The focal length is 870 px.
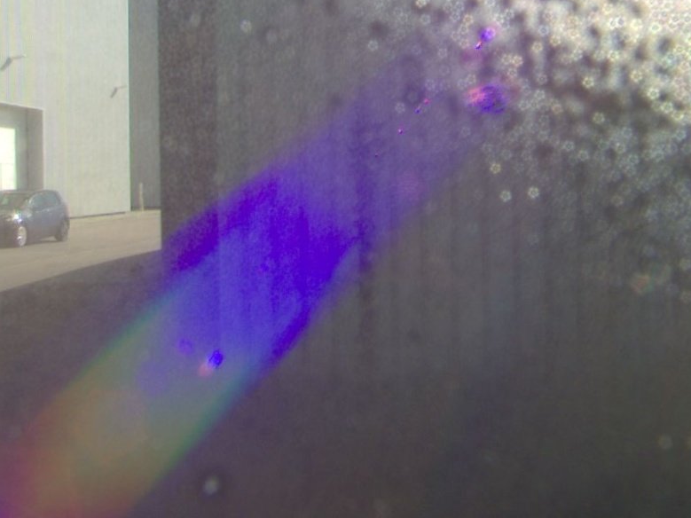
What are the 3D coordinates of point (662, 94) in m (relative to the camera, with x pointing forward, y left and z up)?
(4.96, -1.82, 0.91)

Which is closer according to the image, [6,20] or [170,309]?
[170,309]

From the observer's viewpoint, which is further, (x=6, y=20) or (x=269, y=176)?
(x=6, y=20)

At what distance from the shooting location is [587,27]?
4.95 metres

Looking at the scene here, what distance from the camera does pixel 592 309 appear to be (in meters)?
4.20

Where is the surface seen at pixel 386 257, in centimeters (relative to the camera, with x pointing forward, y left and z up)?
(519, -24, 1)

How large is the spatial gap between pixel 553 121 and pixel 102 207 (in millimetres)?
37415

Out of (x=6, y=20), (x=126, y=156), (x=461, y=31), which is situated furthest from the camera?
(x=126, y=156)

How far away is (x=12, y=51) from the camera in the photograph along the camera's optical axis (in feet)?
104

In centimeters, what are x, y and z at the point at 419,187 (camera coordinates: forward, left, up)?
(514, -44, 41)

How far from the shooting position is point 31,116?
3431 cm

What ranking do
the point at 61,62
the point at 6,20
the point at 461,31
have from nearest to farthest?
the point at 461,31
the point at 6,20
the point at 61,62

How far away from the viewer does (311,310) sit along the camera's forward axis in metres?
5.27

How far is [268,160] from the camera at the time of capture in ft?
17.3

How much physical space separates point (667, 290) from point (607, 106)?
1069mm

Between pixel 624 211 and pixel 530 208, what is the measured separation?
535 millimetres

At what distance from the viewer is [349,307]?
524 centimetres

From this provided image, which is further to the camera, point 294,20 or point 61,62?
point 61,62

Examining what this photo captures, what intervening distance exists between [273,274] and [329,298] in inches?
20.2

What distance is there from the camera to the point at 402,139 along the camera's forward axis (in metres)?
5.12

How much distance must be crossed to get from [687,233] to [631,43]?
1.10m

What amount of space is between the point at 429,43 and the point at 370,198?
95 centimetres

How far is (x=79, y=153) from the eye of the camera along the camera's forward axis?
123 feet
